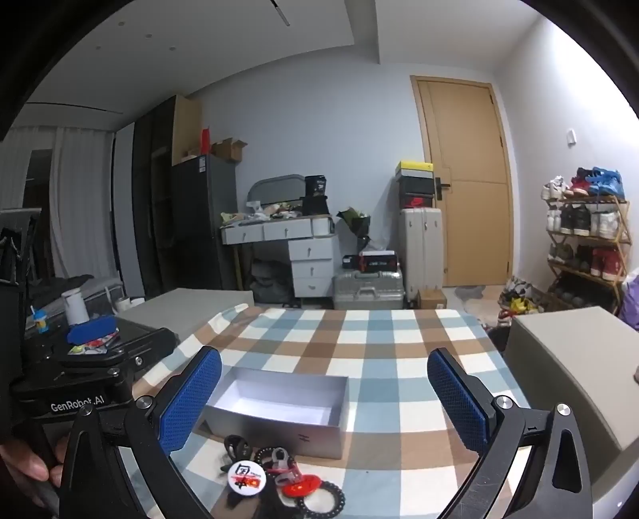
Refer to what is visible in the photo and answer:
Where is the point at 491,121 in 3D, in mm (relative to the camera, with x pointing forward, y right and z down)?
(1661, 1647, -1543)

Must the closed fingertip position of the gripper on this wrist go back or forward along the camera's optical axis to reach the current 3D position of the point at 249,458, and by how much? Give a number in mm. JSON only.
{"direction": "forward", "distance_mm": 88}

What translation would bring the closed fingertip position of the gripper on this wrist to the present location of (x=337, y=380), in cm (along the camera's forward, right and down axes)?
(18.5, 1.5, 10.4)

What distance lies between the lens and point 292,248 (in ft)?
6.200

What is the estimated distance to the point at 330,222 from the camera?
1.941 m

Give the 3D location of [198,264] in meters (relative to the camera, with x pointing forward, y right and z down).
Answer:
(2.075, -1.183, -0.123)

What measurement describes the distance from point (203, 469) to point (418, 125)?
8.346 ft

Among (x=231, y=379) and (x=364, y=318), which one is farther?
(x=364, y=318)

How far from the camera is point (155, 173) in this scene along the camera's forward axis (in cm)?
201.7

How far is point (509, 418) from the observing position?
0.055 metres

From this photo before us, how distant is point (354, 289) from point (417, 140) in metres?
1.518

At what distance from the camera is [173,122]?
182.1cm

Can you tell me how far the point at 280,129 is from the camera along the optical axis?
210.1 cm

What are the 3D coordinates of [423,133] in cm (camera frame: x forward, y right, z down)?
(187.2, 90.4, -132.7)

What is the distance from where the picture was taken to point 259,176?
225.6 cm

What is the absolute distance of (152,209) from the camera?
6.905 ft

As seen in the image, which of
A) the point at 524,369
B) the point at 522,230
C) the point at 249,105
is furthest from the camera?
the point at 249,105

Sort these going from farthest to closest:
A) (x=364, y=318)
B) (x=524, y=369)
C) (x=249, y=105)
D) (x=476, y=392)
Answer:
1. (x=249, y=105)
2. (x=364, y=318)
3. (x=524, y=369)
4. (x=476, y=392)

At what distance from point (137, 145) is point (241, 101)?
4.471 ft

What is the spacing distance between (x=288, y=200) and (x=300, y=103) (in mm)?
1043

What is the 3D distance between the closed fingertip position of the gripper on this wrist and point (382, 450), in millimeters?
220

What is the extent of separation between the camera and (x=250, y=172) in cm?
226.3

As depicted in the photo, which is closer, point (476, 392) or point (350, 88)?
point (476, 392)

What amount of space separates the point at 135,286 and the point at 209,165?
1.817 metres

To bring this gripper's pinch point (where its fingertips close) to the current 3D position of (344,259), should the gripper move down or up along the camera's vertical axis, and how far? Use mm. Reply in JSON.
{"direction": "up", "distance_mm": 161}

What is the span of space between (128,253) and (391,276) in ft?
9.696

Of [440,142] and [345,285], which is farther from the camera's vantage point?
[440,142]
